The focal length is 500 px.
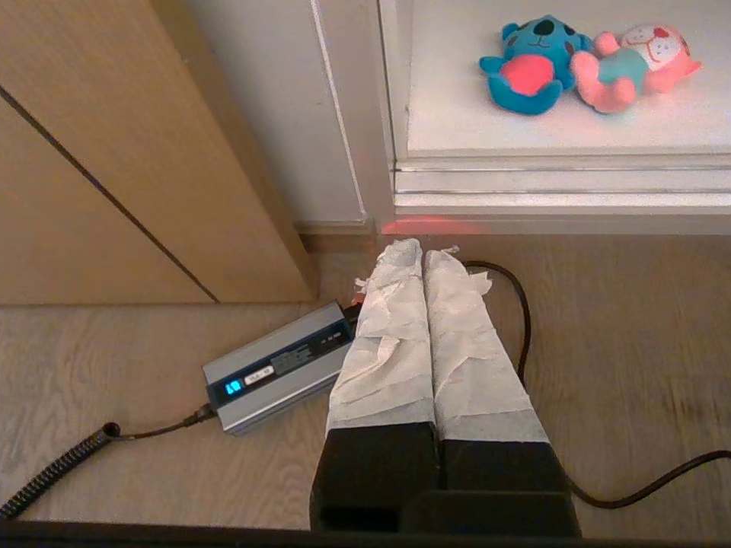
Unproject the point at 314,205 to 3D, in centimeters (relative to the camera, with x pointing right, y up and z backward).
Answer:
(-7.8, 10.6, -75.6)

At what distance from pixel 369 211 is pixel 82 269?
42.2 centimetres

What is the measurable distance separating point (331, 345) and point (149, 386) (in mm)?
306

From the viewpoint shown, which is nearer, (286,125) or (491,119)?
(286,125)

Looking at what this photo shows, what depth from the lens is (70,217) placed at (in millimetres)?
571

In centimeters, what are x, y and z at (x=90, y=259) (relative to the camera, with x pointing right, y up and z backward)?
(-37.2, 1.9, -66.8)

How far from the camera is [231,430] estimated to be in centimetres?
68.5

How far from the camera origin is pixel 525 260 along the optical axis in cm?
79.6

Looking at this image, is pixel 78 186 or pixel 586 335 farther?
pixel 586 335

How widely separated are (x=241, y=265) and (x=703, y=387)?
2.186 ft

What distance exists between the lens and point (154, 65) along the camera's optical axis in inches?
14.59

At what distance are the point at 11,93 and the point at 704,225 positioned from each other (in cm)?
89.6

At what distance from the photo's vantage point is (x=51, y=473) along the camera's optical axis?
0.709m

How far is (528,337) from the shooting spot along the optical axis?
2.426 ft

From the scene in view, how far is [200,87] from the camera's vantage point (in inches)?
15.53

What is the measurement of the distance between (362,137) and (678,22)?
0.660 meters

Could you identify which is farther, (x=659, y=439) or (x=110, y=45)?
(x=659, y=439)

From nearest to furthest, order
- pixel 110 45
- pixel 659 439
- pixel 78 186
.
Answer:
pixel 110 45 < pixel 78 186 < pixel 659 439

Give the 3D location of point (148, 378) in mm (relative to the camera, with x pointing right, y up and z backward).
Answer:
(-344, -166, -781)

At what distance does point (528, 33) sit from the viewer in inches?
30.93

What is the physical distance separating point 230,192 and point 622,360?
589 millimetres

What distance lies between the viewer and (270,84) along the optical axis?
541mm

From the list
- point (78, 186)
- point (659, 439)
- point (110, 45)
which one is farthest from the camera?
point (659, 439)
